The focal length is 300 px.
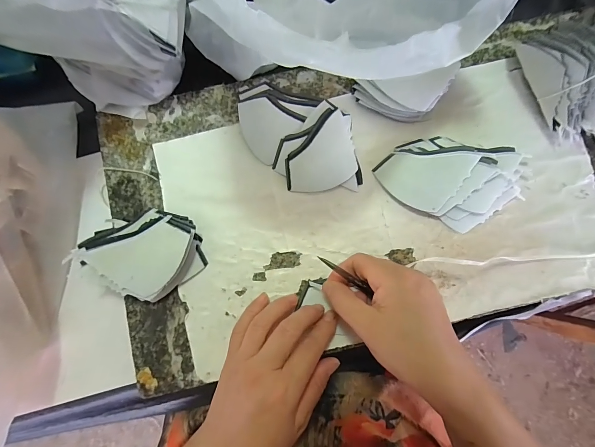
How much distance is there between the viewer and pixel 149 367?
0.29 m

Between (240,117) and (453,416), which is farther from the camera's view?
(240,117)

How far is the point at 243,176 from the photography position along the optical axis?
0.31 m

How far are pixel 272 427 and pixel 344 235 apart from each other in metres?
0.18

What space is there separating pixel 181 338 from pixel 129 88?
257mm

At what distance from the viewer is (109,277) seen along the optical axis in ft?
0.92

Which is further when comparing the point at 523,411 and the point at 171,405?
the point at 523,411

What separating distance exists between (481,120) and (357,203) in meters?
0.16

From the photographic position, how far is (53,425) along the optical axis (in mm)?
397

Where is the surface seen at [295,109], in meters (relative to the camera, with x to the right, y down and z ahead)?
(-0.001, -0.120, 0.313)

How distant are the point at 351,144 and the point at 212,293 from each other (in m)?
0.21

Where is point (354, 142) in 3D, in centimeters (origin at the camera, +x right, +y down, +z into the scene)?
(6.1, -8.7, 31.8)

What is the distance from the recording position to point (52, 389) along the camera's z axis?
0.32 metres

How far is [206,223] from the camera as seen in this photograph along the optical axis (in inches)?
12.19

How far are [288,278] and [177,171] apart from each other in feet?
0.53

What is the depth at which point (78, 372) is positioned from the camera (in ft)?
1.07

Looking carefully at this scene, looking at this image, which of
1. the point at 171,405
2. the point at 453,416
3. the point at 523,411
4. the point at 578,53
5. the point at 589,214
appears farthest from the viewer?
the point at 523,411

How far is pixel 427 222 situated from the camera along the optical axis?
12.04 inches

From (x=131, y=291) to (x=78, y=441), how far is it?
1148mm

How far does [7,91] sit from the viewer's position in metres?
0.35

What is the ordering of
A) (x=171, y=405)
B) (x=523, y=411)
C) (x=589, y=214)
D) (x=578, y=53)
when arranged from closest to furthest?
(x=578, y=53) → (x=589, y=214) → (x=171, y=405) → (x=523, y=411)

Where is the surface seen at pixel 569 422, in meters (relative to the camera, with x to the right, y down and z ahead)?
(0.888, 0.648, 0.971)

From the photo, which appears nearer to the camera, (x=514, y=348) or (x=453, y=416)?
(x=453, y=416)
